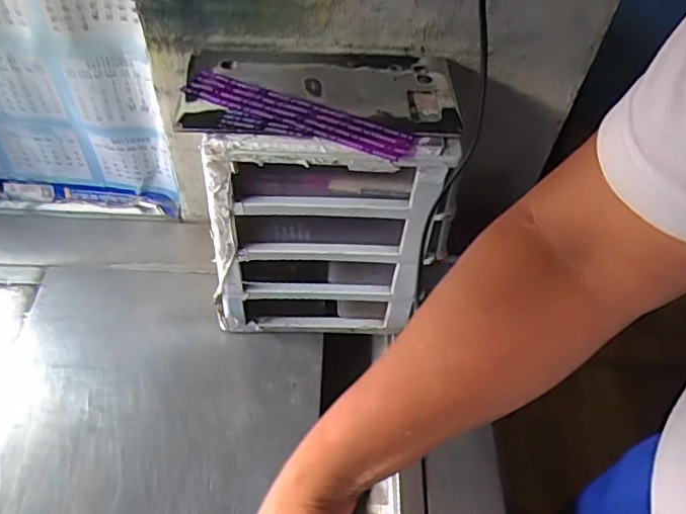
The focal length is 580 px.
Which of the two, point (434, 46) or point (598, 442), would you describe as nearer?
point (434, 46)

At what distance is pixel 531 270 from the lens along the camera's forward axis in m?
0.316

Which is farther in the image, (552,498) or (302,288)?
(552,498)

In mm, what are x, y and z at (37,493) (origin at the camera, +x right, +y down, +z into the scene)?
(-271, 210, 523)

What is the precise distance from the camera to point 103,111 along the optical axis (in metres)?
0.649

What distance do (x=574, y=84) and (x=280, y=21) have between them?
295 mm

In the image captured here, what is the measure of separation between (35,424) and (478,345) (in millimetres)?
462

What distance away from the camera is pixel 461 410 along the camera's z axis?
34.4 centimetres

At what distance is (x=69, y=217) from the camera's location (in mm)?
746

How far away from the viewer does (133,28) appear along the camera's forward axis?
581 mm

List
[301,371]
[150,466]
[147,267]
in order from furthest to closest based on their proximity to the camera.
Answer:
[147,267] > [301,371] > [150,466]

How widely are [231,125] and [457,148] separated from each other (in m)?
0.186

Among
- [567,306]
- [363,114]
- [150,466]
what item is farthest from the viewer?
[150,466]

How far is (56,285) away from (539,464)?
58.7 centimetres

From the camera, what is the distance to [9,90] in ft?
2.087

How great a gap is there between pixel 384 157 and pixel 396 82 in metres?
0.101

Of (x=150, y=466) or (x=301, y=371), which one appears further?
(x=301, y=371)

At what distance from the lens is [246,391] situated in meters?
0.599

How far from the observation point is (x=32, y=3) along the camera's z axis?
558 mm

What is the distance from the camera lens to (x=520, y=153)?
0.633m

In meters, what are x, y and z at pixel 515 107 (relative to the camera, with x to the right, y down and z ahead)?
(0.177, -0.153, 0.596)

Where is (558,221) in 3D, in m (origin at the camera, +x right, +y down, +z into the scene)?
(0.115, -0.019, 0.309)

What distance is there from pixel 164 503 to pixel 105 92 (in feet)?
1.384
